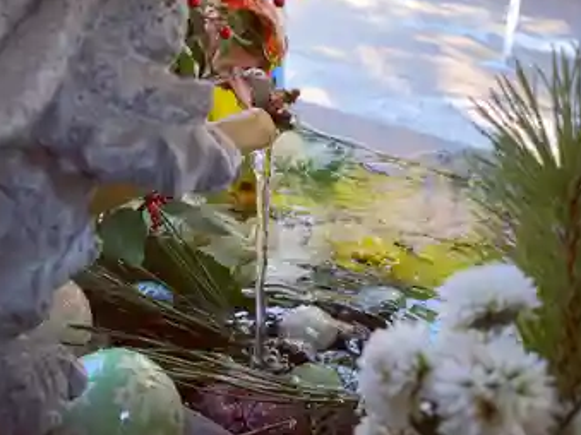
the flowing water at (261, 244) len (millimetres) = 130
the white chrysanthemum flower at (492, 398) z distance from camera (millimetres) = 635
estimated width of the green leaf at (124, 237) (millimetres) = 34
